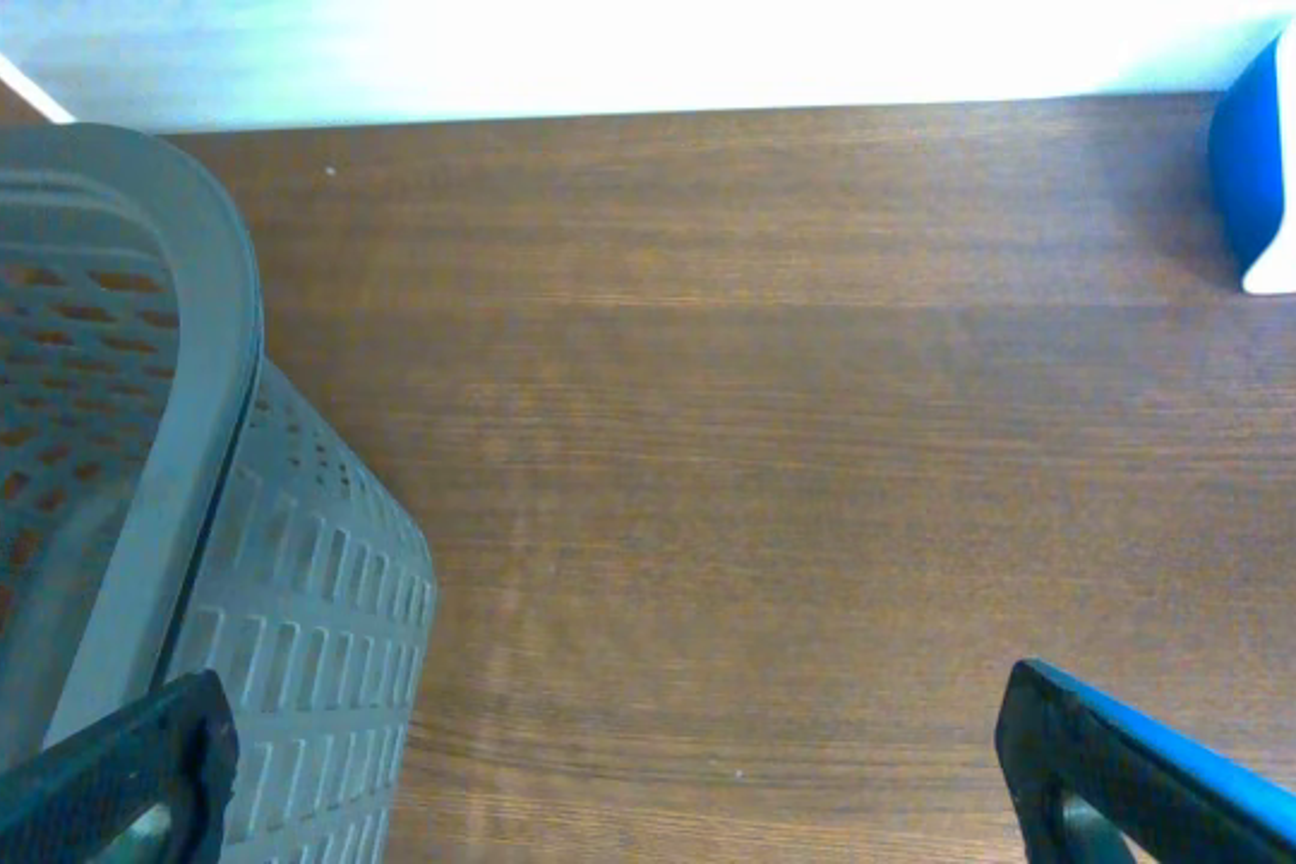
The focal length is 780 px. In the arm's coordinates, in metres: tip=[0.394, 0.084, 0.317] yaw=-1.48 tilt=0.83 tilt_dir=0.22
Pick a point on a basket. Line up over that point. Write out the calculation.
Basket: at (214, 361)
Spot straight below the gripper: (709, 726)
Error right in the image: about -0.102 m
Error up in the image: about 0.076 m
Image right, in the arm's axes = (cos(yaw), sin(yaw)) = (cos(-1.48), sin(-1.48)) = (0.091, -0.996)
Image up, in the arm's axes = (-sin(yaw), cos(yaw)) = (0.996, 0.091)
Move = error right * image right + error up * image up = -0.102 * (0.091, -0.996) + 0.076 * (0.996, 0.091) = (0.066, 0.109) m
Goal = tip + move = (0.394, 0.084) + (0.066, 0.109) = (0.460, 0.193) m
Length of the move = sqrt(0.066^2 + 0.109^2) = 0.127 m
Lined up already (within 0.02 m)? 0.127 >= 0.02, so no
